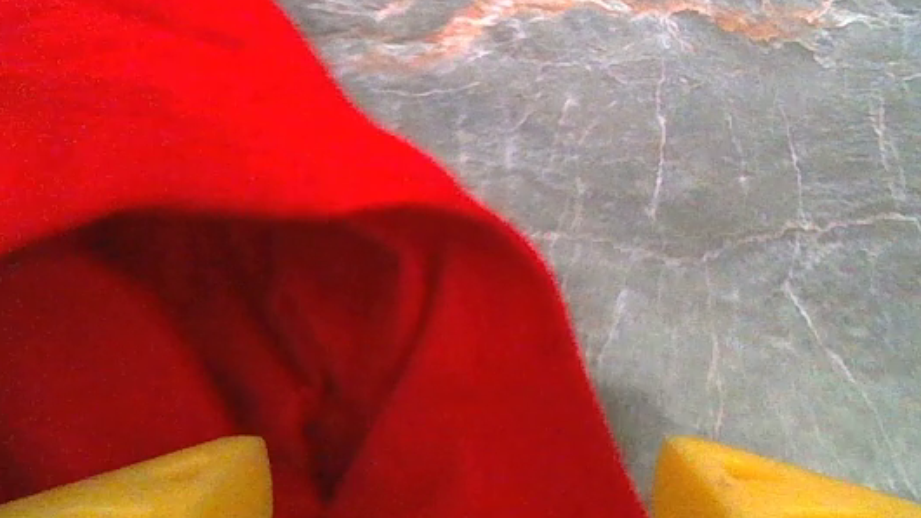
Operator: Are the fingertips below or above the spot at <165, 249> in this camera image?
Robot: below
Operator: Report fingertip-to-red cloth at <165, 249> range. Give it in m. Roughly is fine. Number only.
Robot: 0.07
